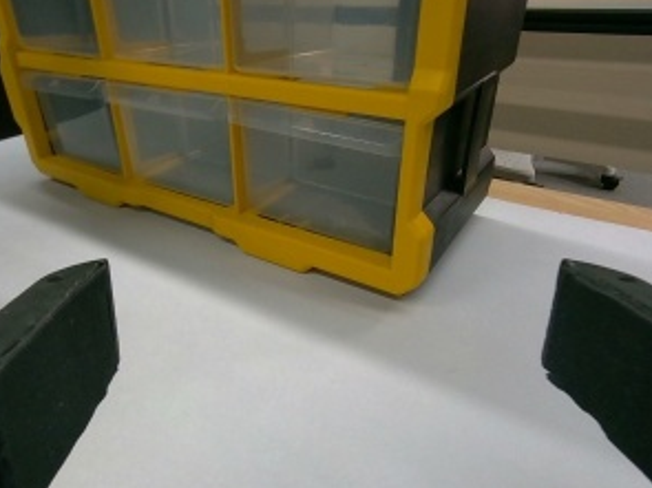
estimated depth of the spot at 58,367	7.0 centimeters
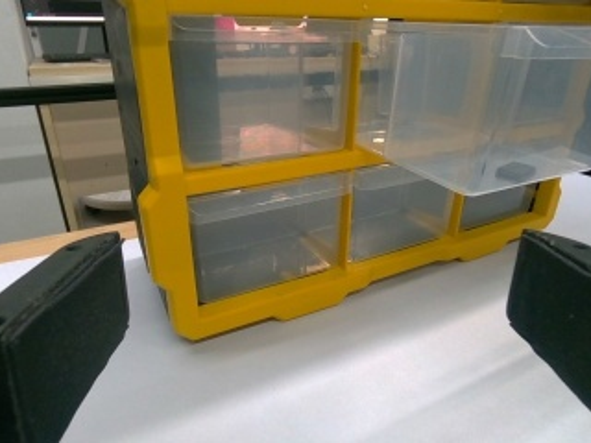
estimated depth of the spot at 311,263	30.5 centimeters
